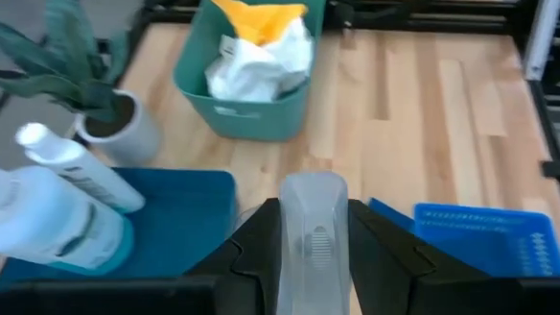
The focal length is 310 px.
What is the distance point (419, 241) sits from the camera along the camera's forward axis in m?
0.072

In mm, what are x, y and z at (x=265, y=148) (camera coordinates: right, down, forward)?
(-23, -14, 493)

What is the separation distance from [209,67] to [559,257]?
1.718 feet

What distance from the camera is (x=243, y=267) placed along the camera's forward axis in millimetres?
61

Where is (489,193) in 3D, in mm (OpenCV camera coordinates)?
(295, 51, 426)

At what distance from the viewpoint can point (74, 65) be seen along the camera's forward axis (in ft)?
1.244

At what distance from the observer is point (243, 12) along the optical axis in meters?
0.498

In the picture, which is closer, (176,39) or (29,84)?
(29,84)

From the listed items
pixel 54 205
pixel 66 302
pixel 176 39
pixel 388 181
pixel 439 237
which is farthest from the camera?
pixel 176 39

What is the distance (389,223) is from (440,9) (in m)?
0.660

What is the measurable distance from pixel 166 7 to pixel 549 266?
782 millimetres

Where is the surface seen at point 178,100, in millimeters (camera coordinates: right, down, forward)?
(-180, -101, 558)

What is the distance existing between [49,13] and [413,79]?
21.13 inches

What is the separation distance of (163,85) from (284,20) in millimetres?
252

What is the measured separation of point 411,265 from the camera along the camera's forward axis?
0.061m

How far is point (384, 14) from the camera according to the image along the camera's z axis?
0.583 metres

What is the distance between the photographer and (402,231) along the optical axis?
0.253ft

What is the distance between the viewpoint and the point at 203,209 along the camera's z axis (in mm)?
450

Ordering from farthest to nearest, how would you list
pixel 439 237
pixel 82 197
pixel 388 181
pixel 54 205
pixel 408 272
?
1. pixel 388 181
2. pixel 439 237
3. pixel 82 197
4. pixel 54 205
5. pixel 408 272

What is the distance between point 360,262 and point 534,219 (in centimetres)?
38.7

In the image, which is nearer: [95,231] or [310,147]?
[95,231]

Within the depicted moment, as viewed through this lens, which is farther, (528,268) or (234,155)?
(234,155)

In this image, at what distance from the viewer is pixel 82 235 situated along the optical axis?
13.58 inches
